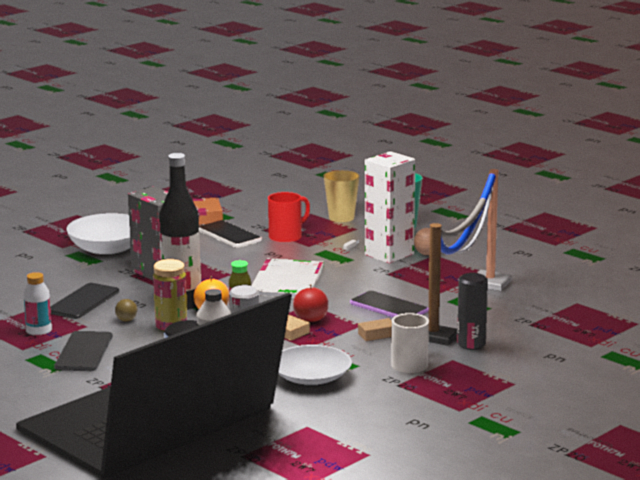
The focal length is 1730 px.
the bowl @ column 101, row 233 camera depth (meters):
3.69
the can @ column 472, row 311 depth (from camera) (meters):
3.12
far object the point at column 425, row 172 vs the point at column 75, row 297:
point at column 425, row 172
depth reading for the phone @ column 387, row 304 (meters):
3.33
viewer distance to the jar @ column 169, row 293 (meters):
3.20
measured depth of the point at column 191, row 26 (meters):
5.48
